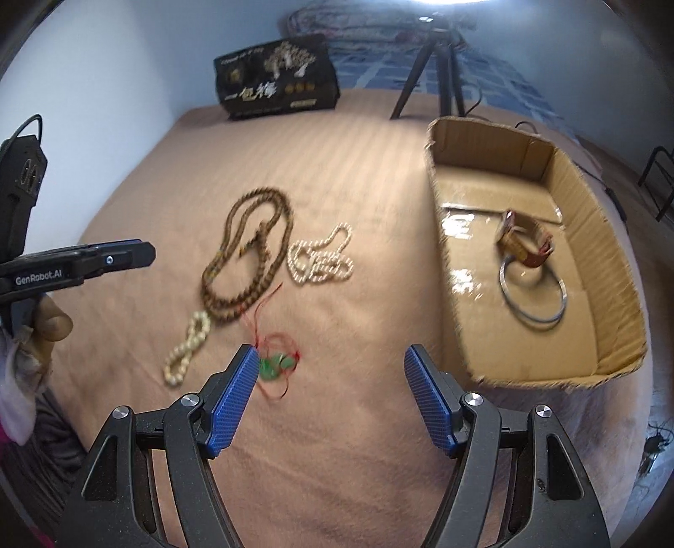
| camera distance difference the spot at pixel (171, 354) vs the spot at pixel (248, 449) | 0.040 meters. |
| depth of the spot at pixel (257, 64) | 0.341 meters. |
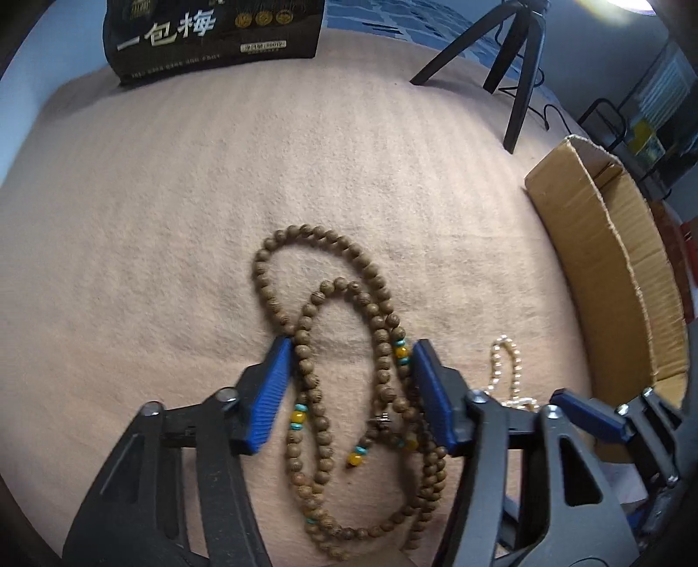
| camera distance difference the spot at pixel (433, 265) vs the spot at pixel (326, 334) | 0.022 meters. |
| depth of the spot at pixel (155, 124) | 0.149 meters. |
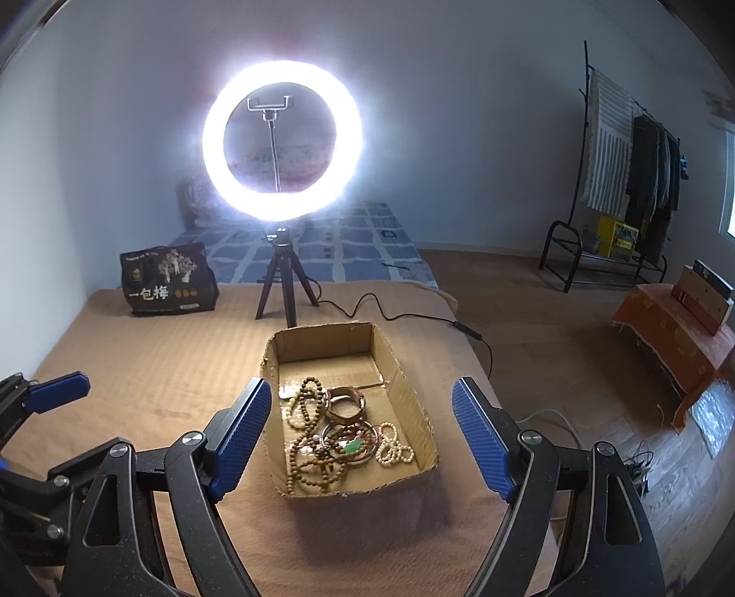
| depth of the spot at pixel (138, 216) | 0.760 meters. |
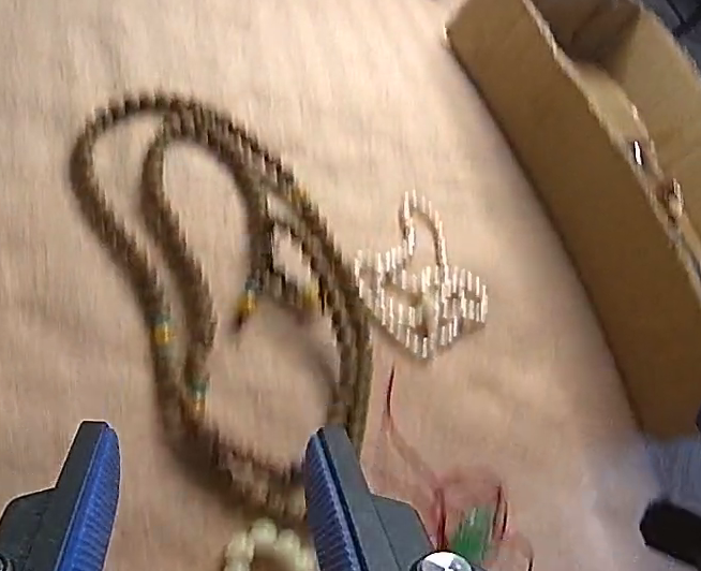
| depth of the spot at pixel (63, 380) | 0.178 meters. |
